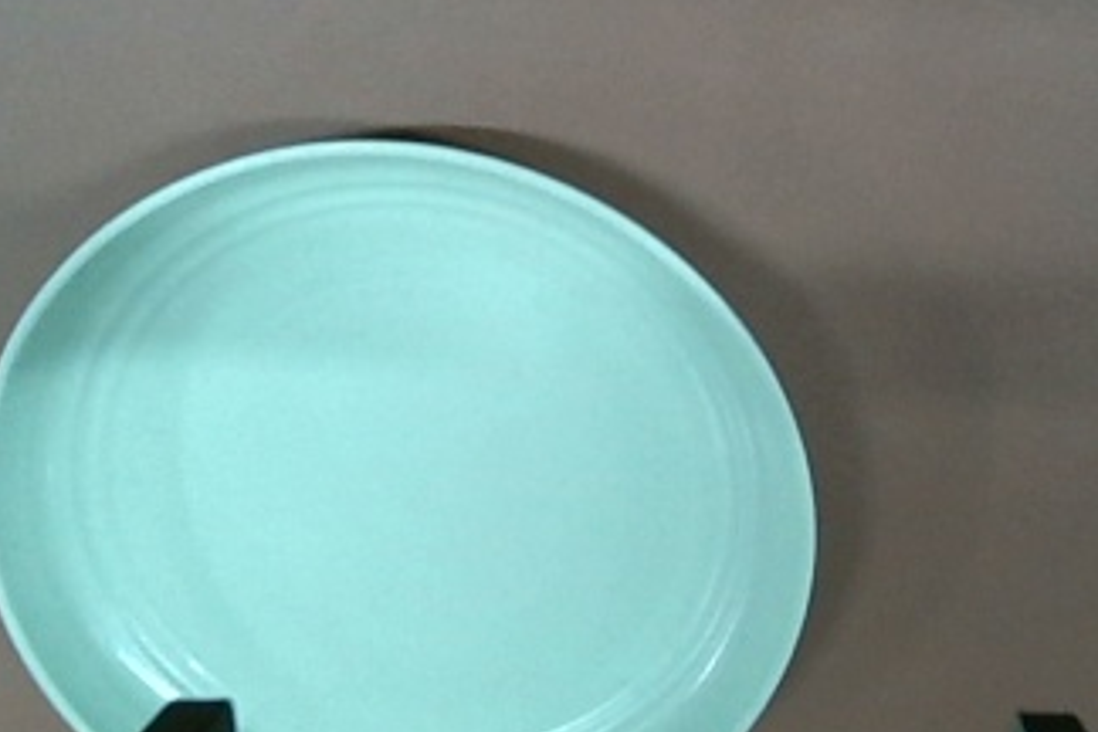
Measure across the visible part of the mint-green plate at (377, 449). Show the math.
True size ≈ 19.8 cm
Edges: (44, 289), (751, 723)
Size in the image = sqrt((751 - 44)^2 + (723 - 289)^2) = 830 px
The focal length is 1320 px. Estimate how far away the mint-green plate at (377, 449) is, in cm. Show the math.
Depth = focal length * true size / size in the image = 1320 * 19.8 / 830 = 31.5 cm
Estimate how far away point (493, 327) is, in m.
0.32
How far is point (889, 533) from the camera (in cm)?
34.9
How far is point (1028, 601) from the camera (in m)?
0.36
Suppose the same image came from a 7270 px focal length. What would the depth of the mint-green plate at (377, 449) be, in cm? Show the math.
Depth = focal length * true size / size in the image = 7270 * 19.8 / 830 = 173.4 cm
